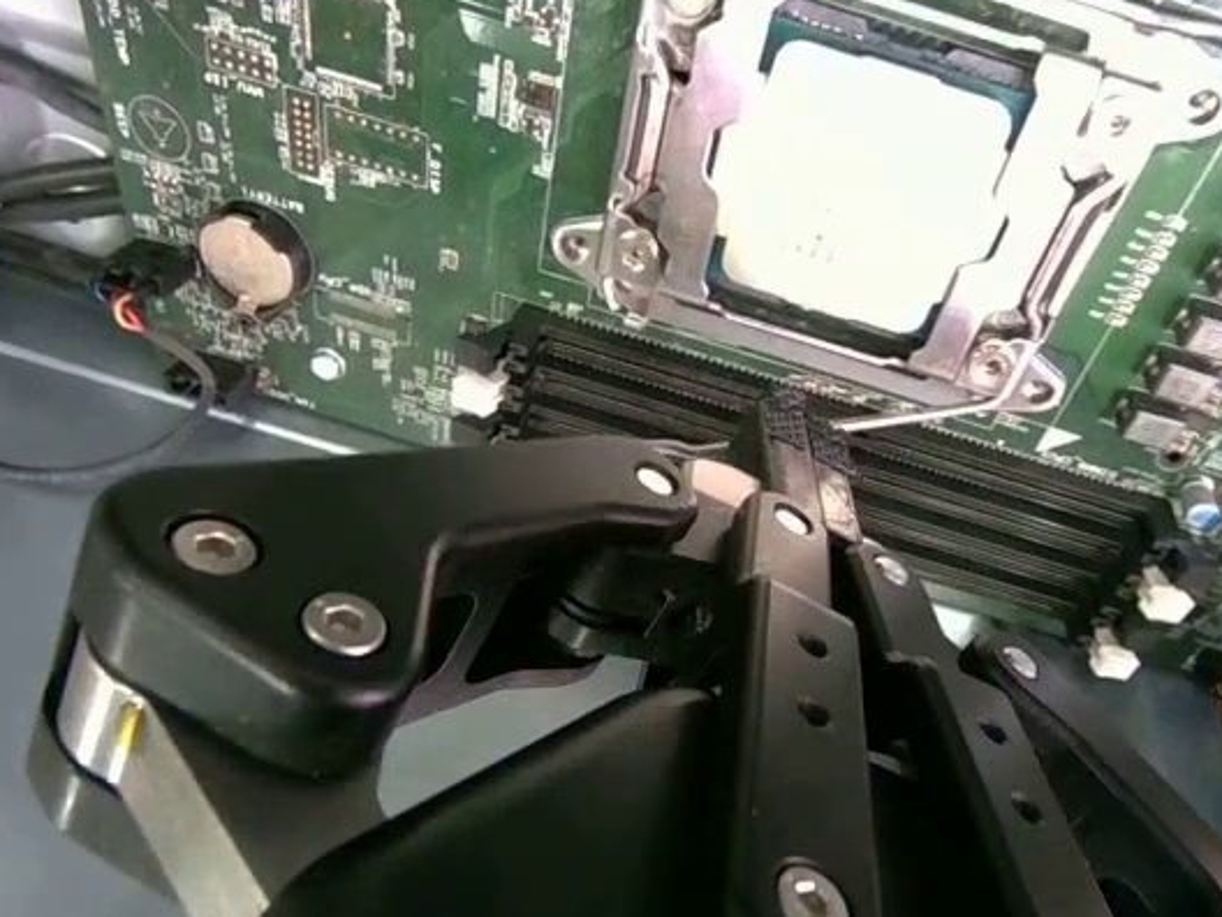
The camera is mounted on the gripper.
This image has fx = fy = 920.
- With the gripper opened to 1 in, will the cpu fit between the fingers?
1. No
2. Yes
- 1.
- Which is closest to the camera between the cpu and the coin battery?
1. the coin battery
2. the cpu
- 2.
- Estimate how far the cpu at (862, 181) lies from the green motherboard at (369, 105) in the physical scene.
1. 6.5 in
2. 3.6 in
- 2.
